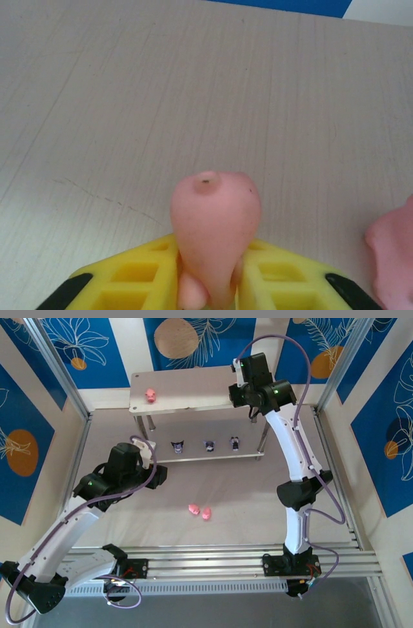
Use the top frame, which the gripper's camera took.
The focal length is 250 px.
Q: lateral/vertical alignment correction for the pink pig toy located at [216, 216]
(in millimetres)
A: right by 2 mm, then up by 24 mm
